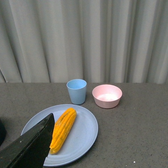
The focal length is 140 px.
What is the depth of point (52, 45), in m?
0.628
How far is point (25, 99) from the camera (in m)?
0.594
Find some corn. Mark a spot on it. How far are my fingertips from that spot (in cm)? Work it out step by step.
Where the fingertips would meet: pixel (108, 116), depth: about 10.0 cm
Corn: pixel (63, 130), depth: about 39.1 cm
Ahead = object depth - fingertip depth = 39.1 - 10.0 = 29.1 cm
Right of the fingertips: about -10.5 cm
Down from the fingertips: about 10.2 cm
Straight-line distance = sqrt(ahead^2 + right^2 + down^2) = sqrt(29.1^2 + (-10.5)^2 + 10.2^2) = 32.6 cm
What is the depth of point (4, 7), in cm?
55.3
